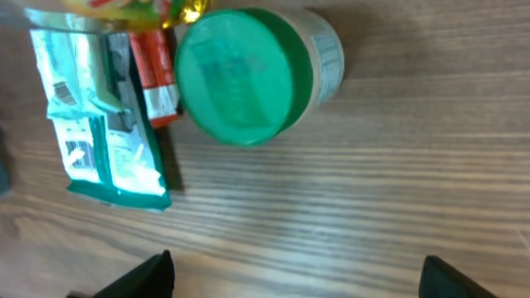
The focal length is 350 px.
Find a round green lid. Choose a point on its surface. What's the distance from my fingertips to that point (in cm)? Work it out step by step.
Where the fingertips would meet: pixel (295, 272), depth ≈ 9.5 cm
Round green lid: pixel (242, 65), depth ≈ 16.3 cm
Ahead = object depth - fingertip depth = 16.3 - 9.5 = 6.8 cm
Right of the fingertips ≈ -2.5 cm
Down from the fingertips ≈ -7.0 cm
Distance = √(ahead² + right² + down²) = √(6.8² + (-2.5)² + (-7.0)²) = 10.1 cm
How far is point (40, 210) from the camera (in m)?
0.455
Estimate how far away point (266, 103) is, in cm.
16.4
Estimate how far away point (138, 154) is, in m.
0.313
